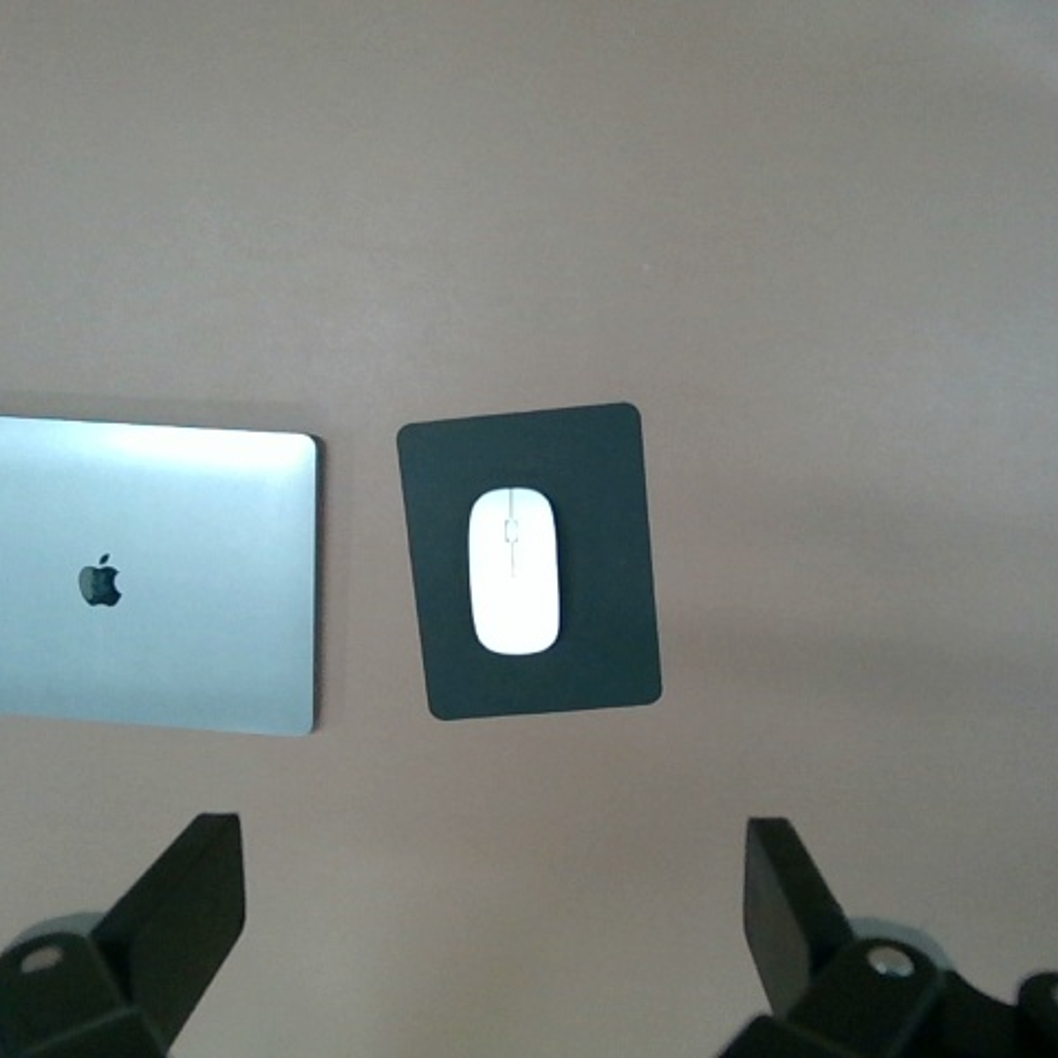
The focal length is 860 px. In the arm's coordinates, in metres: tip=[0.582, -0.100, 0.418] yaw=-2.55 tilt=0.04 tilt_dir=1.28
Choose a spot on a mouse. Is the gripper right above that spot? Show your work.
Mouse: at (512, 549)
Spot straight below the gripper: (551, 562)
Gap right in the image ≈ -0.025 m
Gap up in the image ≈ 0.009 m
Image right, in the arm's axes = (cos(yaw), sin(yaw)) = (cos(-2.55), sin(-2.55)) = (-0.830, -0.558)
Image up, in the arm's axes = (-sin(yaw), cos(yaw)) = (0.558, -0.830)
Move = gap right × image right + gap up × image up = -0.025 × (-0.830, -0.558) + 0.009 × (0.558, -0.830) = (0.026, 0.006) m
New position = tip + move = (0.582, -0.100) + (0.026, 0.006) = (0.608, -0.094) m
Length of the move = √(0.026² + 0.006²) = 0.027 m
Lined up (within 0.02 m)? 0.027 ≥ 0.02, so no
